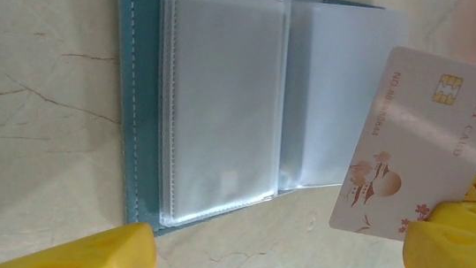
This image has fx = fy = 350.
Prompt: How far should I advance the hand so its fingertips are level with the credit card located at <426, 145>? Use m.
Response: 0.054

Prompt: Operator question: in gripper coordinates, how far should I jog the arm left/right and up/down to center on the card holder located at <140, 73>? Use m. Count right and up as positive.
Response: [-0.048, 0.030]

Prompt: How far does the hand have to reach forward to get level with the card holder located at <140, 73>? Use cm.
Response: 4.7

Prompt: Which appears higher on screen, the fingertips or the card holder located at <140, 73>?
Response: the card holder located at <140, 73>

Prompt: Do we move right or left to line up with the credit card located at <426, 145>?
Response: right

